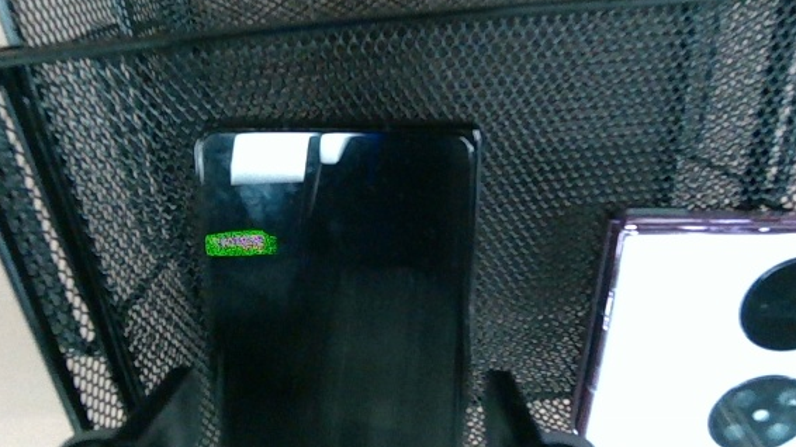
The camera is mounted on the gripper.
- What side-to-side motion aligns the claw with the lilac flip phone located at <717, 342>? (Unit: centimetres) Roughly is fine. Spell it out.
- Right eleven centimetres
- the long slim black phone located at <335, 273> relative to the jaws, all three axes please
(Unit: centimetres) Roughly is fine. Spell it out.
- Left zero centimetres, then up four centimetres, then back one centimetre
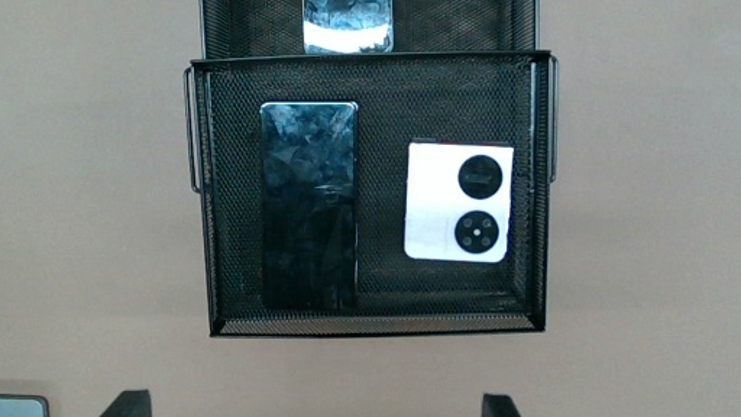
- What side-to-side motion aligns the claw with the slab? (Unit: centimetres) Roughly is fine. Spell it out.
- Left two centimetres
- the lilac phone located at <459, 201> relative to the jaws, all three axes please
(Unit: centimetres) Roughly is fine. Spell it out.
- Right nine centimetres, then up three centimetres, then forward twenty-four centimetres
